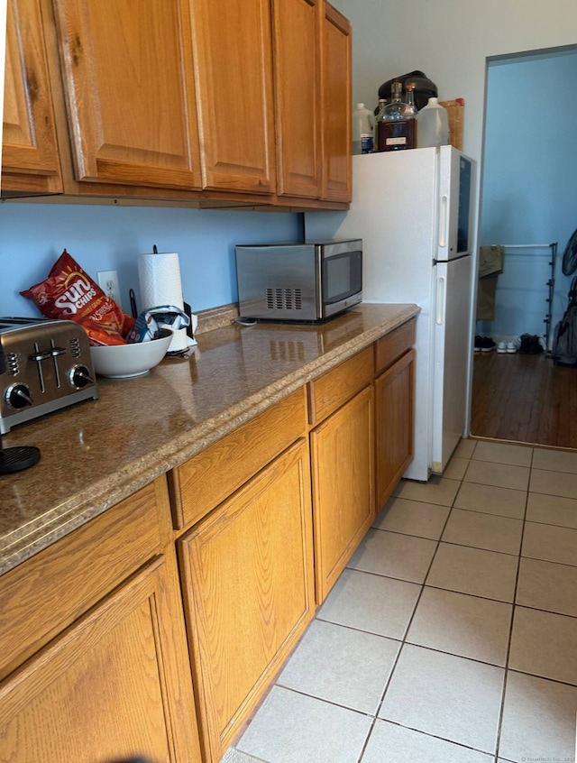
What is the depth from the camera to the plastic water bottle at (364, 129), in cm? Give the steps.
Edge pixels: (363, 103), (363, 154)
Physical span across the view: about 23.4 cm
Span in pixels = 154 - 103 = 51 px
Focal length: about 550 px
Distance from the camera = focal length * physical span / span in pixels = 550 * 23.4 / 51 = 252.4 cm
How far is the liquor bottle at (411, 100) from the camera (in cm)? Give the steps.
Edge pixels: (411, 83), (413, 112)
Physical span across the view: about 13.8 cm
Span in pixels = sqrt((413 - 411)^2 + (112 - 83)^2) = 29 px
Distance from the camera = focal length * physical span / span in pixels = 550 * 13.8 / 29 = 261.7 cm
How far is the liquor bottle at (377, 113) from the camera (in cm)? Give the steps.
Edge pixels: (384, 98), (374, 150)
Physical span across the view: about 24.1 cm
Span in pixels = sqrt((384 - 374)^2 + (150 - 98)^2) = 53 px
Distance from the camera = focal length * physical span / span in pixels = 550 * 24.1 / 53 = 250.1 cm
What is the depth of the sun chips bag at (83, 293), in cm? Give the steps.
Edge pixels: (52, 268), (125, 343)
Physical span across the view: about 26.2 cm
Span in pixels = sqrt((125 - 52)^2 + (343 - 268)^2) = 105 px
Distance from the camera = focal length * physical span / span in pixels = 550 * 26.2 / 105 = 137.2 cm
